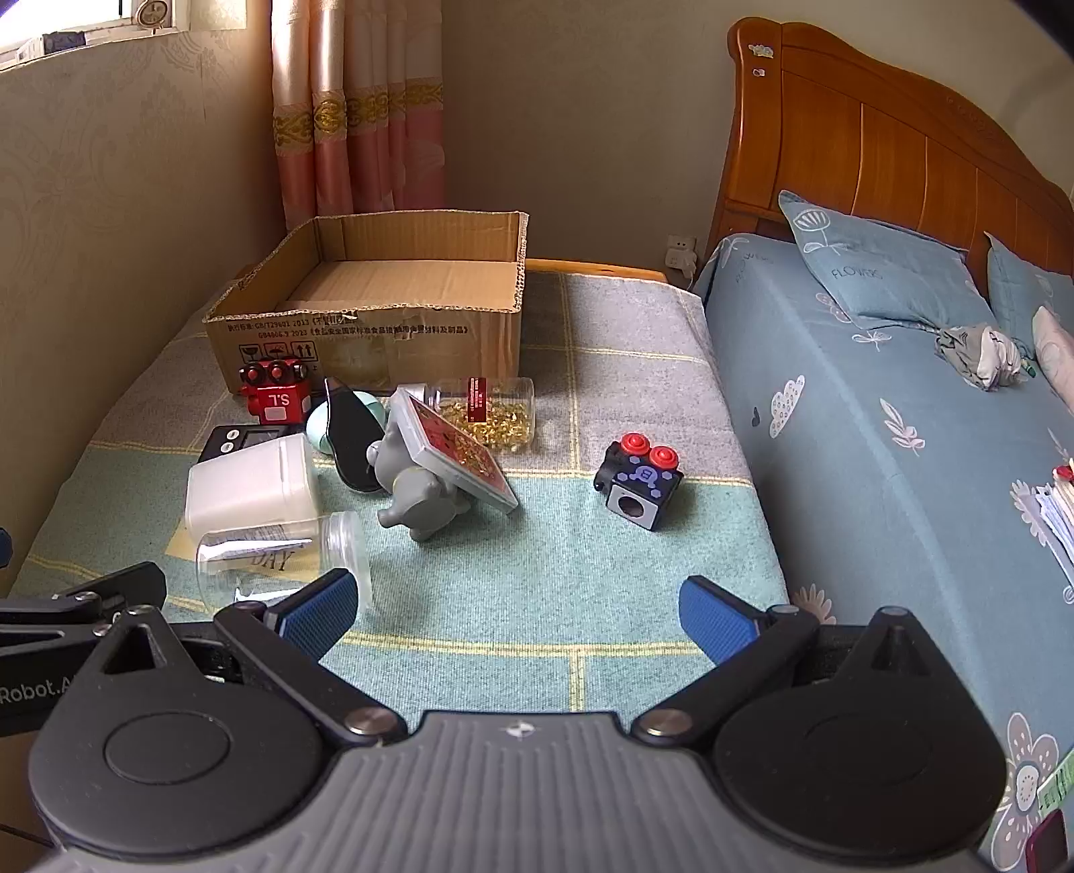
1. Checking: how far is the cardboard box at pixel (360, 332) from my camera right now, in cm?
34.4 cm
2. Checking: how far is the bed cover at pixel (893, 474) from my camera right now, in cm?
51.6 cm
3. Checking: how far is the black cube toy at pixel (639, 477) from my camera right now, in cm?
30.5 cm
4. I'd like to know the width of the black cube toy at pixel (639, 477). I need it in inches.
1.9 in
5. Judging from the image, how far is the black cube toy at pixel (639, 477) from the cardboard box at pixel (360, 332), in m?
0.220 m
